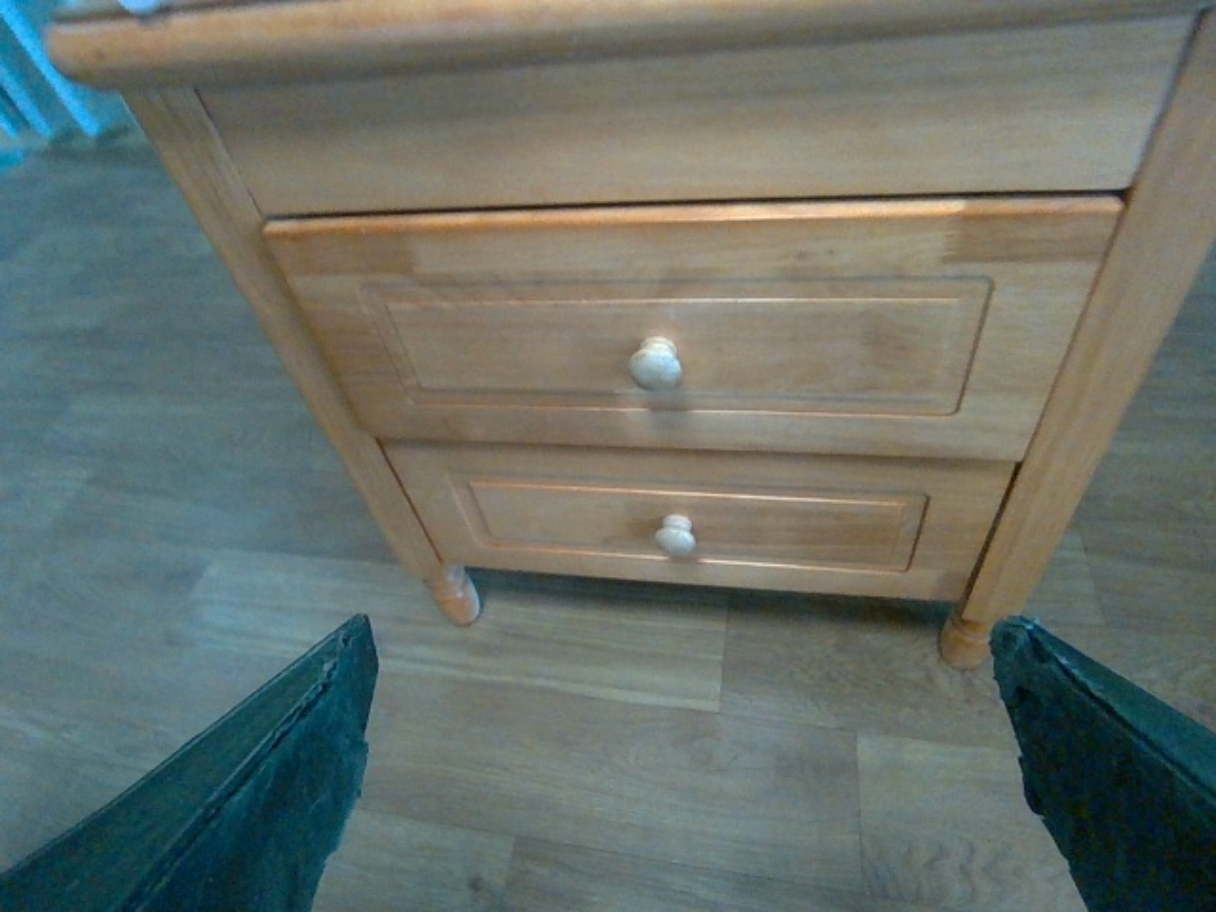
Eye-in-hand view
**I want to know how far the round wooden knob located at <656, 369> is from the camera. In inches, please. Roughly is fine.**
14in.

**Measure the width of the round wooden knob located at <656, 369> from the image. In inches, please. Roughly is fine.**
1in.

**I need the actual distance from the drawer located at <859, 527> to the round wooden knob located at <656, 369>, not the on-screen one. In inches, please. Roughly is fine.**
7in.

